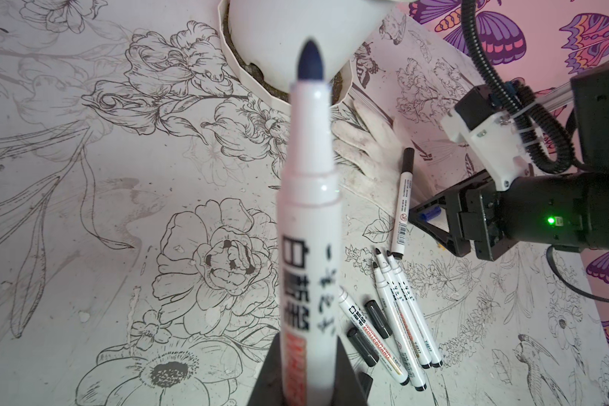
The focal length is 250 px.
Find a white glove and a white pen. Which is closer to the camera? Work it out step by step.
White glove: pixel (374, 151), depth ≈ 31.9 cm
White pen: pixel (309, 196), depth ≈ 4.7 cm
Depths: 4.7 < 31.9
Answer: white pen
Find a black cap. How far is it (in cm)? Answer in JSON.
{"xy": [376, 315], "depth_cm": 25.4}
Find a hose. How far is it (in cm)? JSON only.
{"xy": [551, 167], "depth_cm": 20.7}
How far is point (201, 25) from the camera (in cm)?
26.1
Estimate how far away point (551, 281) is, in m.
0.460
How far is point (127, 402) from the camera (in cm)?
16.3
